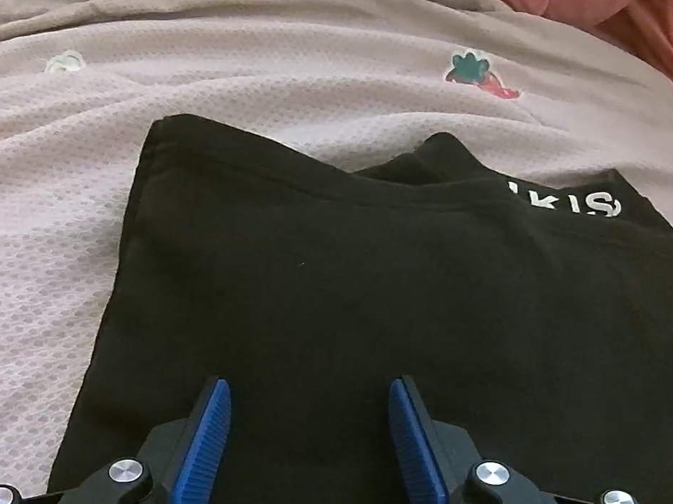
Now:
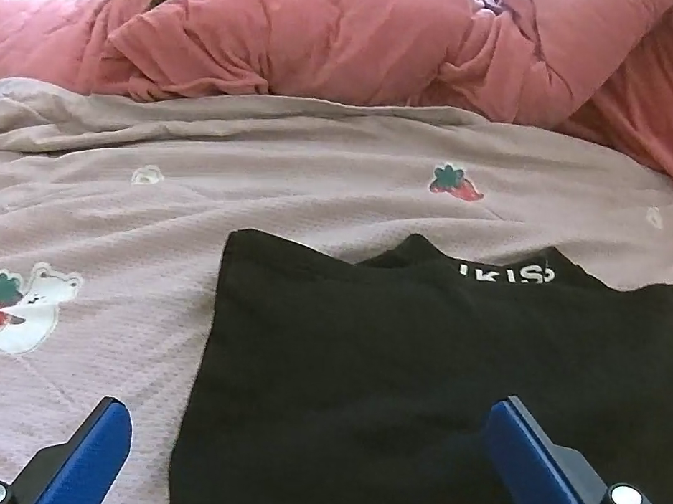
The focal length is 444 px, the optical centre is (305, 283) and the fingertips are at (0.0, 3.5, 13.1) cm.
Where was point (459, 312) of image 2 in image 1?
[524, 257]
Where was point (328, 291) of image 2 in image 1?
[310, 221]
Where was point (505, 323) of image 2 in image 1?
[586, 277]
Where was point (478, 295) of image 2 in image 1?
[545, 232]
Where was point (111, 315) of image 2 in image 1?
out of view
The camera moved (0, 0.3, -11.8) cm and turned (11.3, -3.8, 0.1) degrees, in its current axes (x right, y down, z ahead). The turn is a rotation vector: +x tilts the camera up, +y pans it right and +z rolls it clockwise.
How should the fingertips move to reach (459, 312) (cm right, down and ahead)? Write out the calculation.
In image 1: (524, 257)
Lens distortion: large, but it has little effect on this depth
Without the rotation = (524, 257) rotated by (-11.3, 3.8, -0.1) degrees = (564, 345)
Parallax in x = 564 - 459 = 105 px
Pixels from centre = 564 - 305 = 259 px
Depth = (focal length * move right - pixels from centre * move ahead) / parallax = (444 * 0 - 259 * (-11.8)) / 105 = (0 - (-3056.2)) / 105 = 3056.2 / 105 = 29.1 cm
Right of the camera ~ 10.6 cm
Down from the camera ~ 2.0 cm
From the fingertips = (right, down, depth) - fingertips = (10.6, 2.0, 29.1) - (0.0, 3.5, 13.1) = (10.6, -1.5, 16.0) cm
Between the fingers? no
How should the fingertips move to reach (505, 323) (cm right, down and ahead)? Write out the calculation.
In image 1: (586, 277)
Lens distortion: too large to triangulate
Depth by eye ~ 28.6 cm
Right of the camera ~ 13.9 cm
Down from the camera ~ 2.8 cm
From the fingertips = (right, down, depth) - fingertips = (13.9, 2.8, 28.6) - (0.0, 3.5, 13.1) = (13.9, -0.7, 15.5) cm
Between the fingers? no
